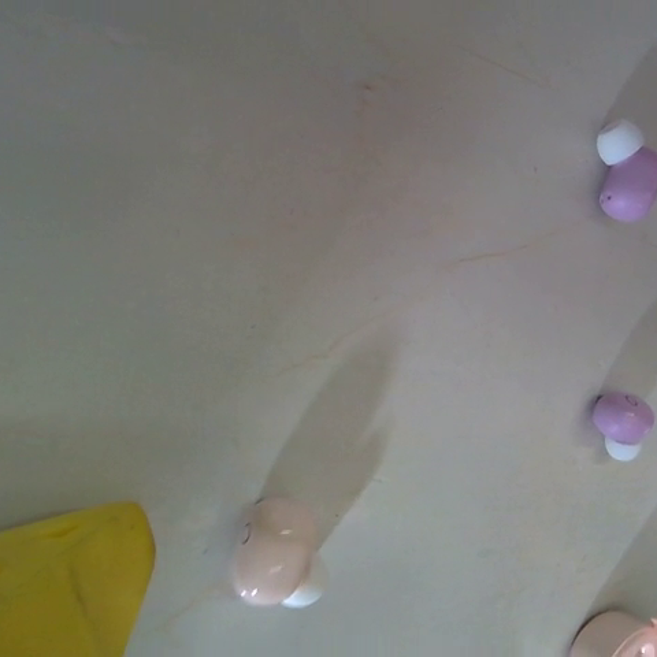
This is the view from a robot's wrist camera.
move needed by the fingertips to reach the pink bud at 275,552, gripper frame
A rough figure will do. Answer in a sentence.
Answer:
For the jaws to reach the pink bud at 275,552, they need to travel 31 millimetres left, 22 millimetres down and 14 millimetres forward.
